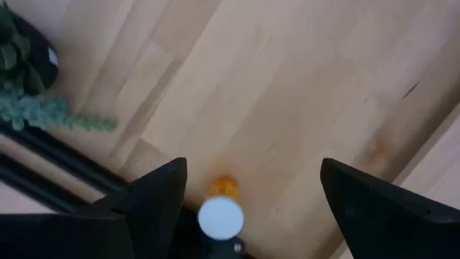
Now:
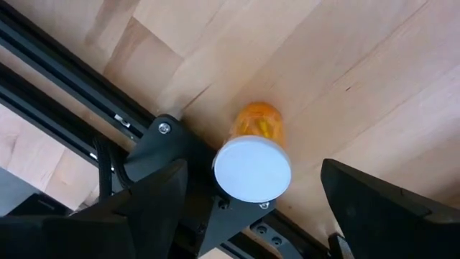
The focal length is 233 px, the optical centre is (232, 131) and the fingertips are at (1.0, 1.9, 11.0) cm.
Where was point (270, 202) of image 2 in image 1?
[241, 245]
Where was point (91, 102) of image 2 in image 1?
[106, 190]
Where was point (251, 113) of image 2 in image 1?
[217, 185]
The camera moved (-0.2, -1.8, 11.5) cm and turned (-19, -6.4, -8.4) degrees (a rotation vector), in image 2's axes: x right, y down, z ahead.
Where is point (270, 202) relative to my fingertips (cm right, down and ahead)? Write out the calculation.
In image 1: (241, 245)
Lens distortion: small
Without the rotation = (241, 245) rotated by (19, 6.4, 8.4) degrees = (255, 162)
Shift in y = 162 − 202 = -40 px
Pixels from centre = 162 − 131 = 31 px
Depth = (focal length × move down − pixels from centre × move ahead) / shift = (233 × (-1.8) − 31 × 11.5) / (-40) = (-419.4 − 356.5) / (-40) = -775.9 / (-40) = 19.4 cm
Right of the camera = (x − centre x) × depth / focal length = (270 − 232) × 19.4 / 233 = 3.2 cm
Down from the camera = (y − centre y) × depth / focal length = (202 − 131) × 19.4 / 233 = 5.9 cm
From the fingertips = (right, down, depth) − fingertips = (3.2, 5.9, 19.4) − (1.0, 1.9, 11.0) = (2.2, 4.0, 8.4) cm
If I closed now, would that point be between the fingertips? no
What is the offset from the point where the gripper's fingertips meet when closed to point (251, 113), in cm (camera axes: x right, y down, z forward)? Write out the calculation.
In image 1: (217, 185)
Lens distortion: small, but the shift is too small to rely on once the turn is undone
Depth by eye ≈ 17.0 cm
Right of the camera = (x − centre x) × depth / focal length = (251 − 232) × 17.0 / 233 = 1.4 cm
Down from the camera = (y − centre y) × depth / focal length = (113 − 131) × 17.0 / 233 = -1.3 cm
From the fingertips = (right, down, depth) − fingertips = (1.4, -1.3, 17.0) − (1.0, 1.9, 11.0) = (0.4, -3.2, 6.0) cm
If I closed now, would that point be between the fingertips? no
